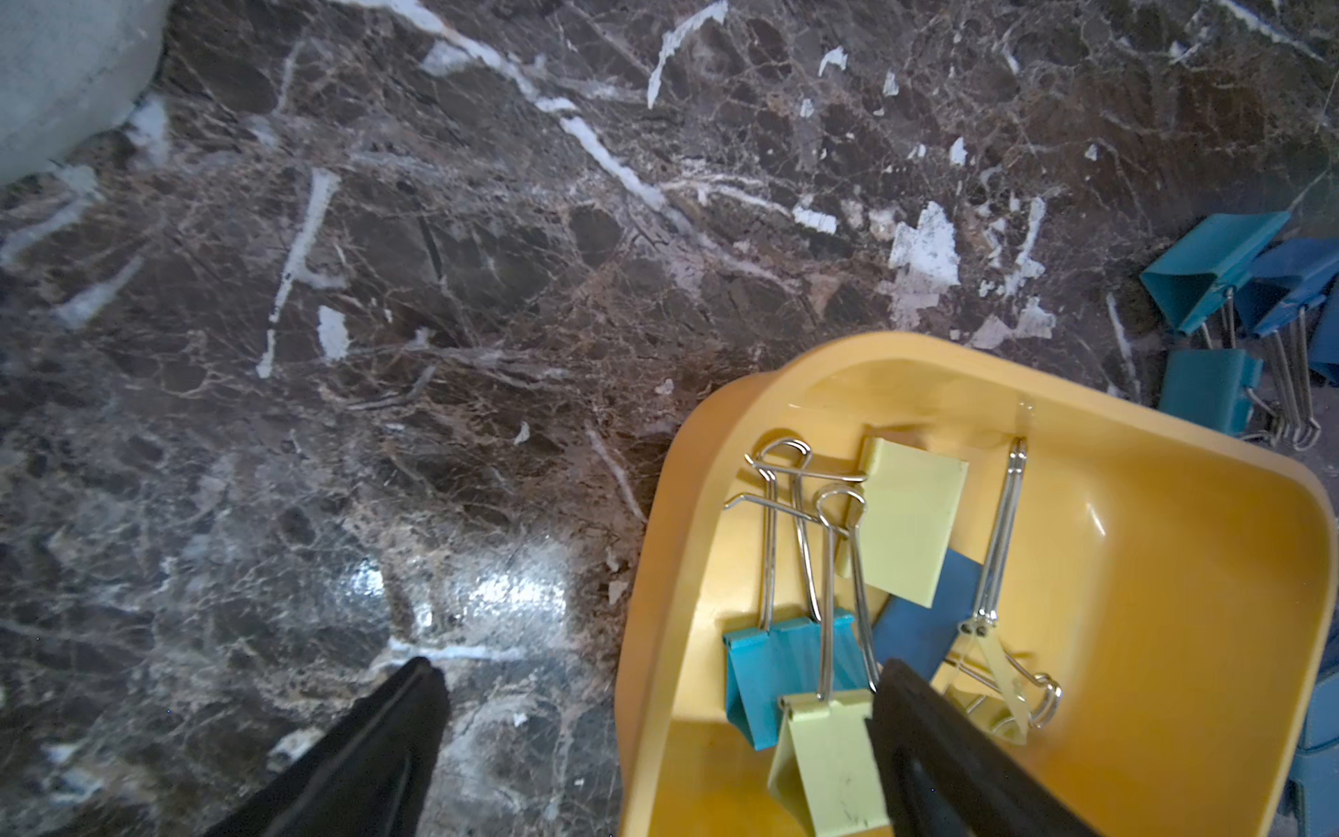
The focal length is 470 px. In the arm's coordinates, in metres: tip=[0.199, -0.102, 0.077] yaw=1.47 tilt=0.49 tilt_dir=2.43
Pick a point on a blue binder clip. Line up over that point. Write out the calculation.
Blue binder clip: pixel (1192, 274)
Spot straight below the gripper: (658, 681)
Offset right in the image ≈ 0.266 m
Offset up in the image ≈ 0.101 m
Image right, in the arm's axes = (cos(yaw), sin(yaw)) = (cos(1.47), sin(1.47)) = (0.101, 0.995)
Image up, in the arm's axes = (-sin(yaw), cos(yaw)) = (-0.995, 0.101)
Move = offset right × image right + offset up × image up = 0.266 × (0.101, 0.995) + 0.101 × (-0.995, 0.101) = (-0.074, 0.275) m
Target = tip + move = (0.199, -0.102) + (-0.074, 0.275) = (0.125, 0.173) m
Distance to move = √((-0.074)² + 0.275²) = 0.285 m
Lined up already (within 0.02 m)? 0.285 ≥ 0.02, so no
